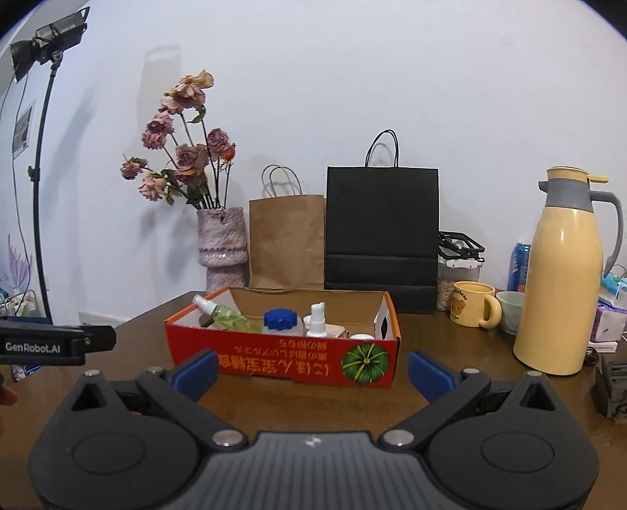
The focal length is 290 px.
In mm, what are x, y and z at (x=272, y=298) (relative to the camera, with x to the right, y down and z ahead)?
(-88, 30, 597)

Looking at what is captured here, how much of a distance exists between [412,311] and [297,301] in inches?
10.49

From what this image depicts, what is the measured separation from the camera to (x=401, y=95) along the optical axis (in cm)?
63.5

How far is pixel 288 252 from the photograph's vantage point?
724 millimetres

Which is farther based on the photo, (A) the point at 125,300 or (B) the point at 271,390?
(A) the point at 125,300

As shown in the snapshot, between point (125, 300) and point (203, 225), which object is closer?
point (203, 225)

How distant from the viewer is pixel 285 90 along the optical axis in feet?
2.26

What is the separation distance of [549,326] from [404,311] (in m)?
0.35

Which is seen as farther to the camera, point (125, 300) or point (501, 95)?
point (125, 300)

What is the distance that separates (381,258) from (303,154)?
0.35 meters

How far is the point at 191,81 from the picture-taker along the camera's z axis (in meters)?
0.43

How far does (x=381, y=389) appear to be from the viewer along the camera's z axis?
35.3cm

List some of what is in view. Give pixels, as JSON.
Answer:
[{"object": "white round lid", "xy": [361, 336]}]

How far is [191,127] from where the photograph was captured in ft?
2.49

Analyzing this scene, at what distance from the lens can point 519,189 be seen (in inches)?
24.65

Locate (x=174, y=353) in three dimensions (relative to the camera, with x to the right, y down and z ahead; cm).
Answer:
(-21.4, 10.6, 39.9)

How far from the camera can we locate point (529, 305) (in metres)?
0.37

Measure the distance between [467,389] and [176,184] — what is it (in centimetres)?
81.9
